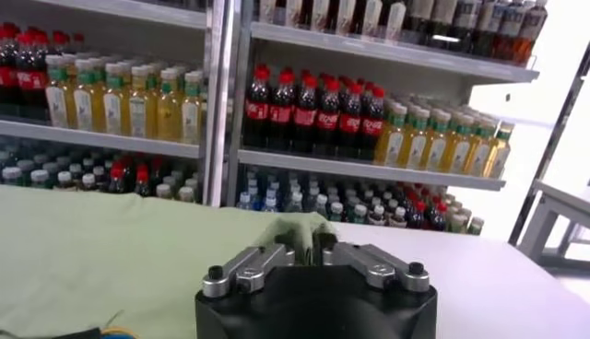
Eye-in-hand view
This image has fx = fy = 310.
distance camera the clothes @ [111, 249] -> approximately 29.2 centimetres
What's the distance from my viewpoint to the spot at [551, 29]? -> approximately 141.2 centimetres
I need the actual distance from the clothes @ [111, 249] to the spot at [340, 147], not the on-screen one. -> approximately 74.6 centimetres
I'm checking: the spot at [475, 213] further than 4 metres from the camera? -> no
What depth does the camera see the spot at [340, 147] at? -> approximately 95.3 centimetres
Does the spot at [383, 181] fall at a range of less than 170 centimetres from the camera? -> yes
